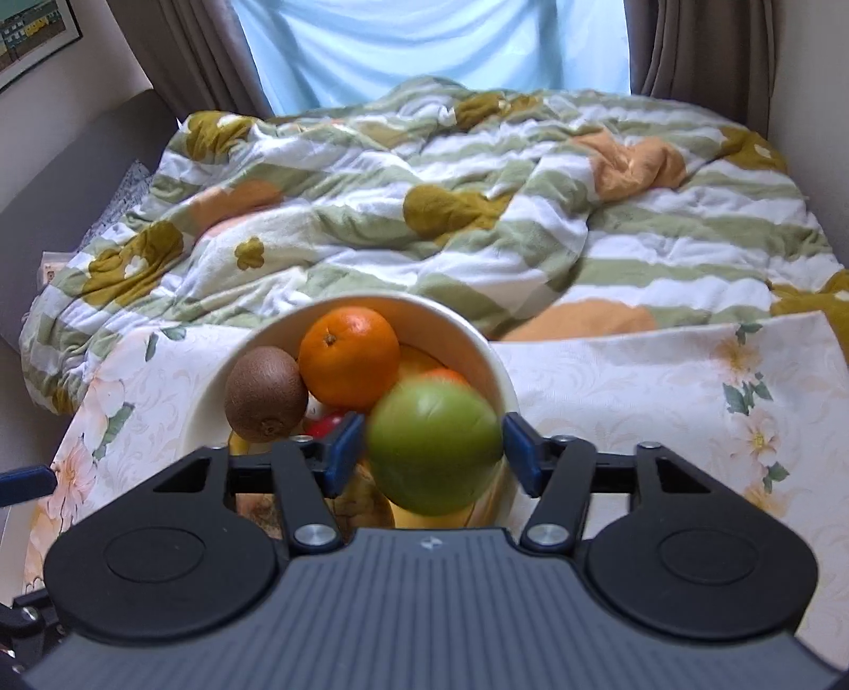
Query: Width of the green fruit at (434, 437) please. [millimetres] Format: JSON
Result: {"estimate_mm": 41}
